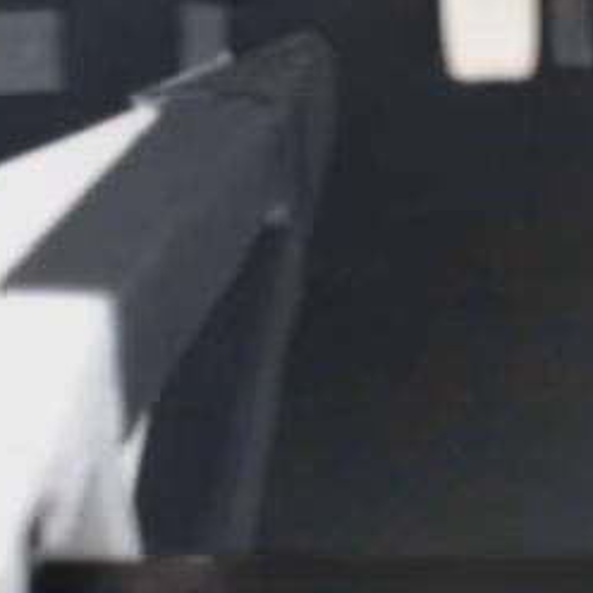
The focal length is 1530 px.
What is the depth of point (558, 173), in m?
0.371
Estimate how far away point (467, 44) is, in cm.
30.1
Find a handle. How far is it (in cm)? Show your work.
Location: (491, 3)
Edges: (441, 25), (539, 25)
Span in pixels = 539 - 441 = 98 px
Real span ≈ 2.0 cm
Depth = focal length · real span / span in pixels = 1530 · 2.0 / 98 = 31.2 cm
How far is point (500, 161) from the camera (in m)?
0.371
